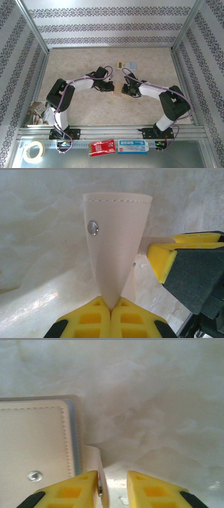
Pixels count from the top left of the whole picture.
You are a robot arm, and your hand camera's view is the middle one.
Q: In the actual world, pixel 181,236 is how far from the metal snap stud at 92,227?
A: approx. 11.8 cm
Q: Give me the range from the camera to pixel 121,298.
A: approx. 8.7 cm
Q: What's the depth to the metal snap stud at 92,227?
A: approx. 7.5 cm
